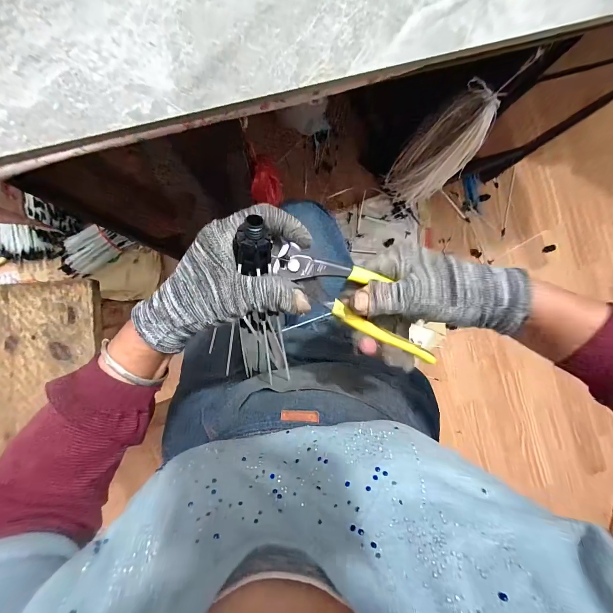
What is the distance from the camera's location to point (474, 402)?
1.125m

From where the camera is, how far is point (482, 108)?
1.975 feet

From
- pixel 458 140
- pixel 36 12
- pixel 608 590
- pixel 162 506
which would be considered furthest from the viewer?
pixel 458 140

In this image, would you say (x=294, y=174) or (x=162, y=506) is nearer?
(x=162, y=506)

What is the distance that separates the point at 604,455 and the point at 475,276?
55.22 inches

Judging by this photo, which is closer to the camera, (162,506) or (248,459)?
(162,506)

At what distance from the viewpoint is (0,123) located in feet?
0.921

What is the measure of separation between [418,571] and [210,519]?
4.70 inches

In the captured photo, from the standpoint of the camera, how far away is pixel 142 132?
0.297 m

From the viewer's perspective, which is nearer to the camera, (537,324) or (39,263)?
(537,324)

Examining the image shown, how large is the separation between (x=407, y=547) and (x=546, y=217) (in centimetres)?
147.0

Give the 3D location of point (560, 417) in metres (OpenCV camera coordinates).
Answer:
(0.961, 0.420, 1.110)

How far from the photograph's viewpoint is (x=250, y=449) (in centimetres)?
23.4

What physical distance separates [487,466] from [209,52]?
1430 millimetres

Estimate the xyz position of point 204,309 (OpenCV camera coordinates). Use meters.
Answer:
(-0.076, 0.002, 0.218)

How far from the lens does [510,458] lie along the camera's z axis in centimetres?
111.6

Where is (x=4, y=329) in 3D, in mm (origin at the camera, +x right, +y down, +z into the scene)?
(-553, 42, 538)

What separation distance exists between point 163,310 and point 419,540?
0.217 meters

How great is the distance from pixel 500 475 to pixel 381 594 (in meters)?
1.299

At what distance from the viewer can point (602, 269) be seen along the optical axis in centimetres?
118.6

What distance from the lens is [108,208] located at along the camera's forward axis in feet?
1.955

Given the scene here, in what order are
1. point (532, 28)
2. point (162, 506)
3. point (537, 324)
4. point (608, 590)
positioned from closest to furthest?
1. point (608, 590)
2. point (162, 506)
3. point (537, 324)
4. point (532, 28)

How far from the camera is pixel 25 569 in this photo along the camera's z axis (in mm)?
176
